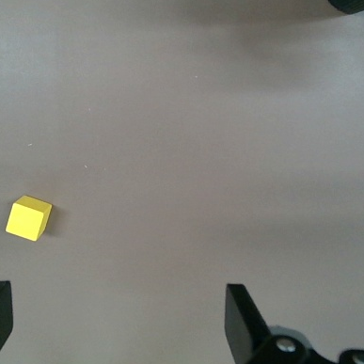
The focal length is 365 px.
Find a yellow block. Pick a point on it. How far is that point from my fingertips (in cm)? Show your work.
Where the fingertips would meet: at (122, 292), depth: about 16.4 cm
Yellow block: at (27, 217), depth: about 55.4 cm
Ahead = object depth - fingertip depth = 55.4 - 16.4 = 39.0 cm
Right of the fingertips: about -17.0 cm
Down from the fingertips: about 2.8 cm
Straight-line distance = sqrt(ahead^2 + right^2 + down^2) = sqrt(39.0^2 + (-17.0)^2 + 2.8^2) = 42.6 cm
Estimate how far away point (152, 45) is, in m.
0.556
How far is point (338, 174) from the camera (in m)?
0.587
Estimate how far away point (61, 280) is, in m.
0.625
